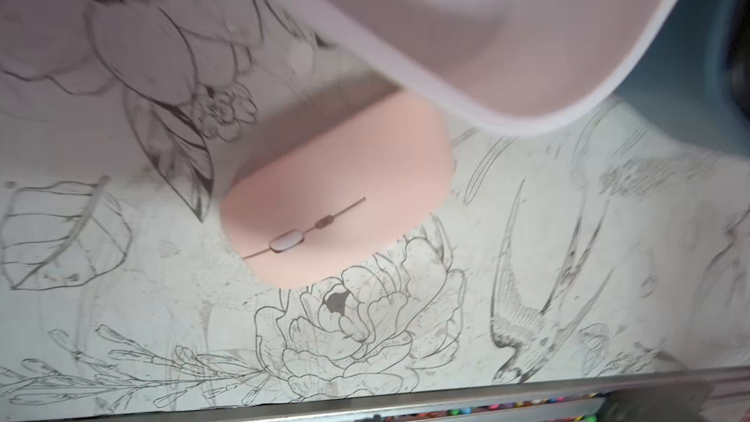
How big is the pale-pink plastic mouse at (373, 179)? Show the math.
True size ≈ 10.8 cm
Edges: (240, 255), (448, 137)
Size in pixels = √((448 − 240)² + (255 − 137)²) = 239 px
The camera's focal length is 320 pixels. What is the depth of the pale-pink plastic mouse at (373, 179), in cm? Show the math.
Distance from the camera = focal length × true size / size in pixels = 320 × 10.8 / 239 = 14.5 cm
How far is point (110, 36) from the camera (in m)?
0.111
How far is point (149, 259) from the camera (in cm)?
14.5
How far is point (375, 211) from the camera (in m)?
0.144
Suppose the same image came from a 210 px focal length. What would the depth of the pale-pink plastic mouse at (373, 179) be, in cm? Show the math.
Distance from the camera = focal length × true size / size in pixels = 210 × 10.8 / 239 = 9.5 cm
